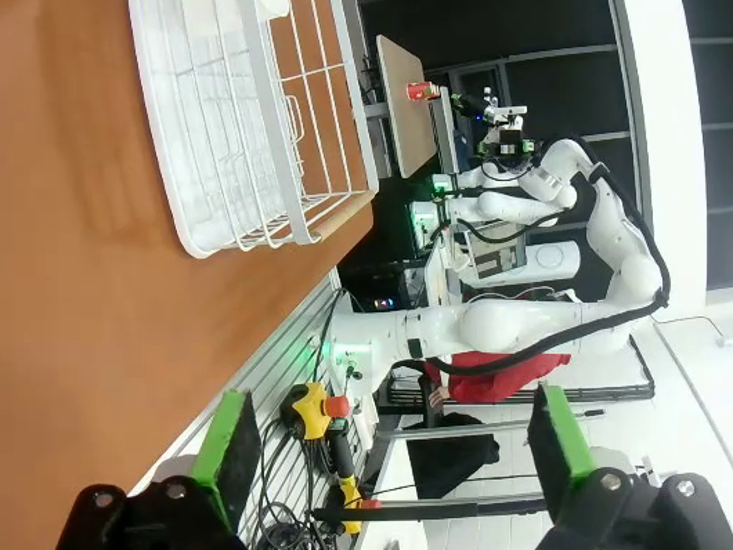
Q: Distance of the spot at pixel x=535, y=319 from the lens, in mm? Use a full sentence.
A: In camera coordinates, the spot at pixel x=535, y=319 has a depth of 953mm.
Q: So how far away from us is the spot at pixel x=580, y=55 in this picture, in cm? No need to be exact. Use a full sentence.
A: Along the camera's viewing axis, the spot at pixel x=580, y=55 is 391cm out.
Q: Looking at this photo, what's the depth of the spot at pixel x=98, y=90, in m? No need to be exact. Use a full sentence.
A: In camera coordinates, the spot at pixel x=98, y=90 has a depth of 0.38m.
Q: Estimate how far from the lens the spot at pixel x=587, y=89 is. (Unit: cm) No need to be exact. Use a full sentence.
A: Relative to the camera, the spot at pixel x=587, y=89 sits at a depth of 397cm.
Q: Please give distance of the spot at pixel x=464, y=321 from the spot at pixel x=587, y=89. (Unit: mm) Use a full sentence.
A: The straight-line distance between the spot at pixel x=464, y=321 and the spot at pixel x=587, y=89 is 3877mm.
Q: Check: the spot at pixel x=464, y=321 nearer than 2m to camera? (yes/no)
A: yes
